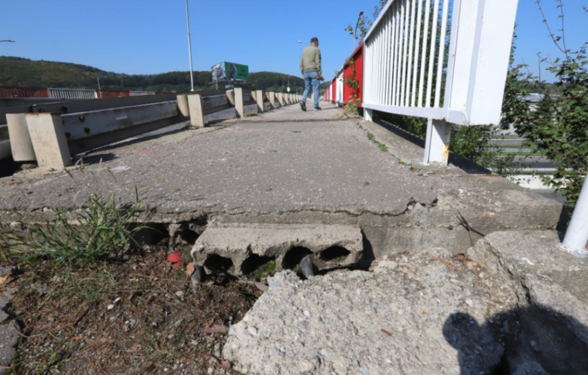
distant one of the concrete barrier block near x=49, y=139, the spot at x=263, y=263: concrete barrier block near x=49, y=139
camera-to-spot at x=84, y=305 distance (feet): 6.0
line length the concrete barrier block near x=49, y=139 to the spot at x=37, y=312 (feet): 5.1
the spot at x=576, y=283 range from camera (feet): 5.8
lens-to-spot at x=37, y=312 distance (feet): 6.0
